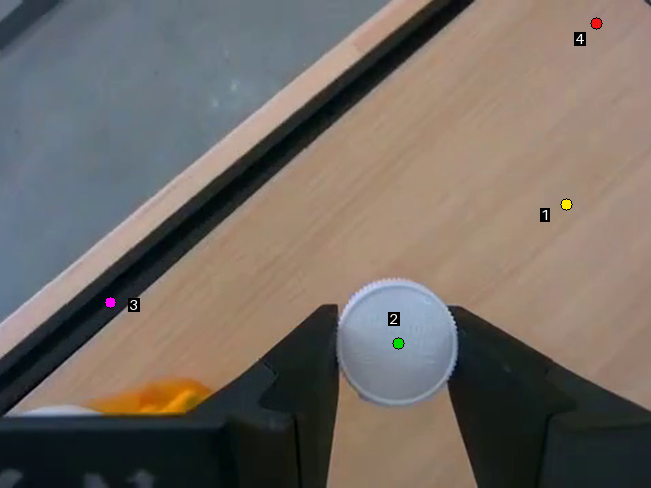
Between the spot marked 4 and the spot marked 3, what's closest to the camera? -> The spot marked 4 is the nearer one.
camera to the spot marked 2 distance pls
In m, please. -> 0.091 meters.
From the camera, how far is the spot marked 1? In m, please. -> I'd say 0.157 meters.
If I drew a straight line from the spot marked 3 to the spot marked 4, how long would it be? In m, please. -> It's about 0.230 meters.
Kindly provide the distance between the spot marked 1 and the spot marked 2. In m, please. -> Looks like 0.105 meters.
